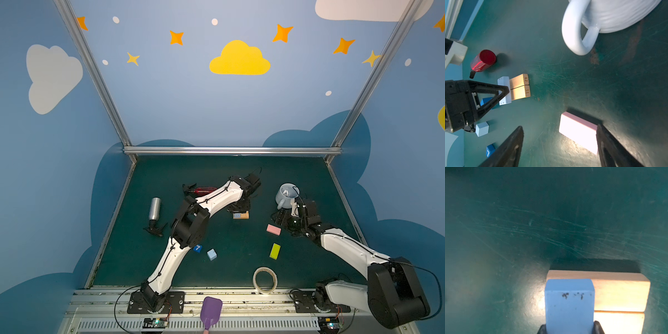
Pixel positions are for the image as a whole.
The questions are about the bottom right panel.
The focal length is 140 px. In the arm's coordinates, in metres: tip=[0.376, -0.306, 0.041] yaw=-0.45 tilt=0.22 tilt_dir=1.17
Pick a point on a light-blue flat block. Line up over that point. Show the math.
Light-blue flat block: pixel (569, 306)
Spot straight below the gripper: (566, 329)
Error right in the picture ≈ 0.002 m
Error up in the picture ≈ 0.022 m
Picture right, in the arm's axes = (cos(yaw), sin(yaw)) = (cos(-0.45), sin(-0.45)) = (0.900, -0.435)
Picture up, in the arm's axes = (-sin(yaw), cos(yaw)) = (0.435, 0.900)
Move = error right * picture right + error up * picture up = 0.002 * (0.900, -0.435) + 0.022 * (0.435, 0.900) = (0.011, 0.019) m
Target = tip + move = (0.376, -0.306) + (0.011, 0.019) = (0.387, -0.287) m
Distance to move = sqrt(0.011^2 + 0.019^2) = 0.022 m
Lined up already (within 0.02 m)? 0.022 >= 0.02, so no
